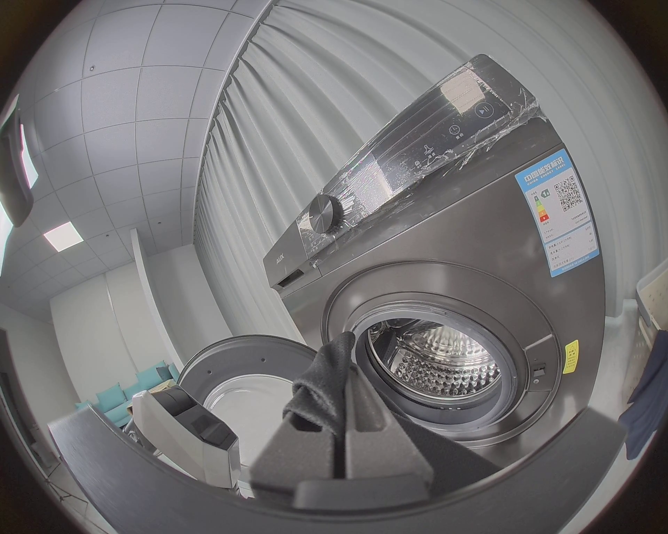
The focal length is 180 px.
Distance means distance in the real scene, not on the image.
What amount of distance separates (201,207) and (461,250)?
345.0 cm

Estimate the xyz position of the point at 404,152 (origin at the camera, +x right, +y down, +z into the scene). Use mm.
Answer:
(77, -125, 170)

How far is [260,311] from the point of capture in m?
1.878

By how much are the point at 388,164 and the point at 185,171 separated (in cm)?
309.6

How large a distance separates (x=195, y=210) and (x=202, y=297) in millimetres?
1869

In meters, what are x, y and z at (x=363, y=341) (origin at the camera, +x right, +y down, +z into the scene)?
(0.065, 0.166, 0.384)

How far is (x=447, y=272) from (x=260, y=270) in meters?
1.592

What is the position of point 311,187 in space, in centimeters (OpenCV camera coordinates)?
(-12.1, -42.6, 91.9)

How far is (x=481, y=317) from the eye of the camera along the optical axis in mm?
183

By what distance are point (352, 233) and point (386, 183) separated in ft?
0.274

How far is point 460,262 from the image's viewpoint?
177mm

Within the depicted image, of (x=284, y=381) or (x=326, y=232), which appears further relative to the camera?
(x=284, y=381)

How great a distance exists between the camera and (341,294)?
331mm

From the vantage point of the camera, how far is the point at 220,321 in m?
3.485

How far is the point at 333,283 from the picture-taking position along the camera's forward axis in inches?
12.57

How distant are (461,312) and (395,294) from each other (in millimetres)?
95

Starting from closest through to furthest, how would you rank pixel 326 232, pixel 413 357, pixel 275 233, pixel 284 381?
pixel 326 232
pixel 284 381
pixel 413 357
pixel 275 233

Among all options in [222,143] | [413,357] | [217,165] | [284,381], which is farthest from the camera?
[217,165]

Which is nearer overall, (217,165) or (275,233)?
(275,233)

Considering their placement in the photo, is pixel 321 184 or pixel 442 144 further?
pixel 321 184

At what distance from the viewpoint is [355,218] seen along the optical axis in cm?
23.4

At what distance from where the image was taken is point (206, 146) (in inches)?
70.25

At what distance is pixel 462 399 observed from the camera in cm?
29.4
